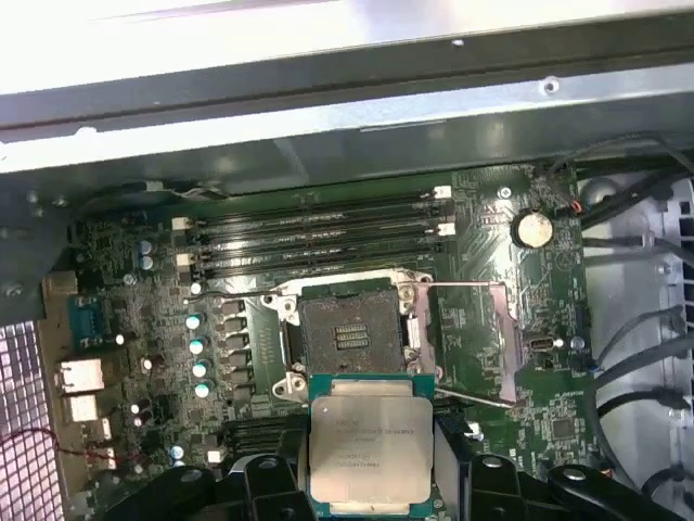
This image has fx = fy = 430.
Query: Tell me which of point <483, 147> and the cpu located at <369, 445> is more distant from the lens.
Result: point <483, 147>
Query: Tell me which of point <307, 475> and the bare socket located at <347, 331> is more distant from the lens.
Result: the bare socket located at <347, 331>
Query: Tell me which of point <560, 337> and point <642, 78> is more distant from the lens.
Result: point <560, 337>
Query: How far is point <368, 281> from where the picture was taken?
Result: 25.6 centimetres
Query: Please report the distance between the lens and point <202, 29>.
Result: 26.9 centimetres
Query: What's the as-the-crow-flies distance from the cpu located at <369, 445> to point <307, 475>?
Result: 2.3 centimetres
